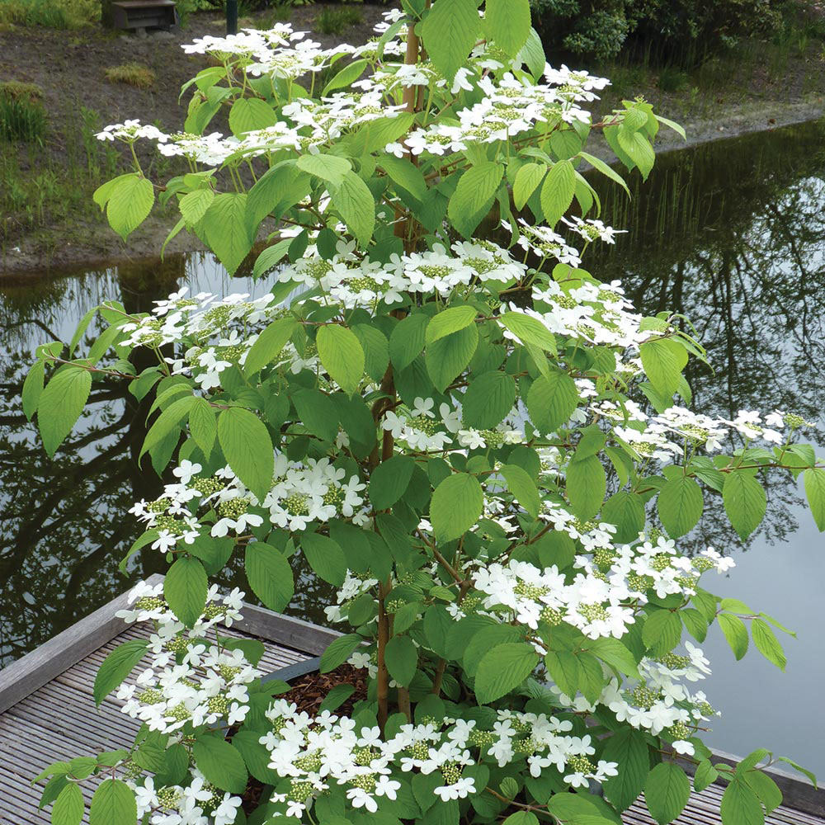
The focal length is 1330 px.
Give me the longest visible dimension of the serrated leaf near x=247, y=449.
Maybe 9.5 centimeters.
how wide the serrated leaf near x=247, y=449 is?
roughly 4.8 centimeters
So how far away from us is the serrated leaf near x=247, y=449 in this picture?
It's 133.0 centimeters away.
